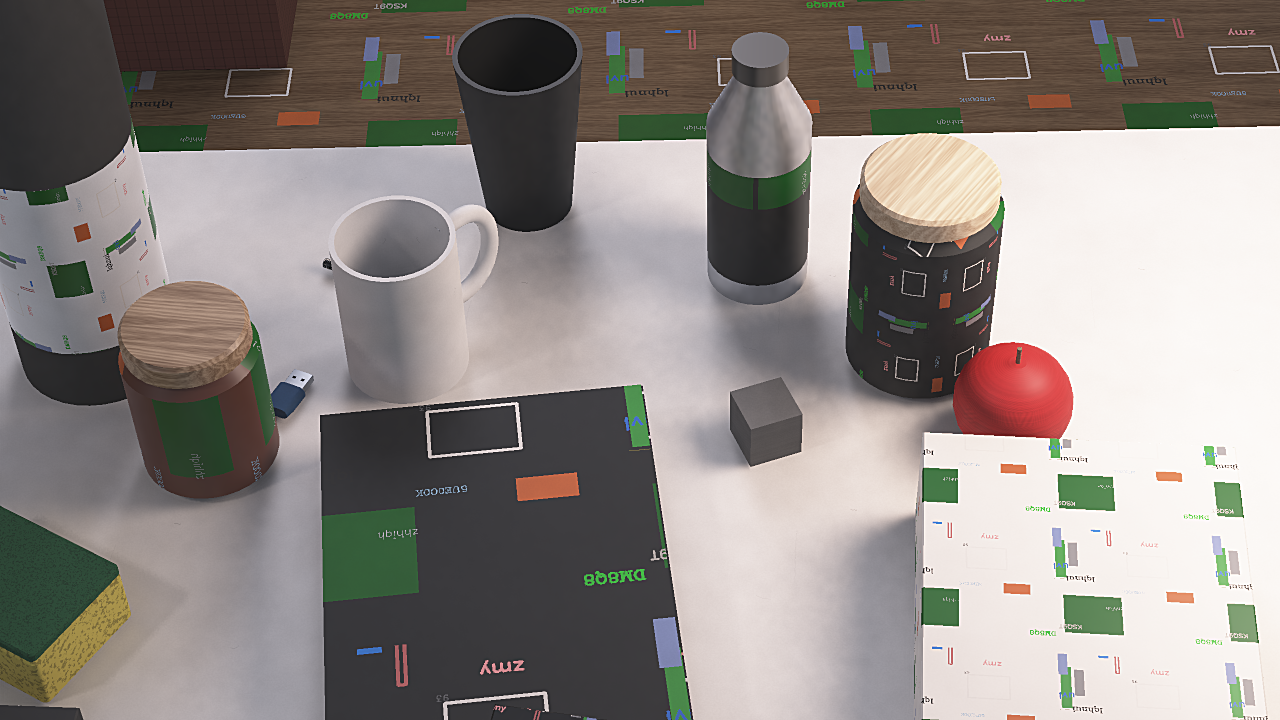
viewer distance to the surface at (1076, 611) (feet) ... 3.5
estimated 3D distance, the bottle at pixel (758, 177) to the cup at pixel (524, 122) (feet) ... 0.5
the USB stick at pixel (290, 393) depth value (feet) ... 4.1
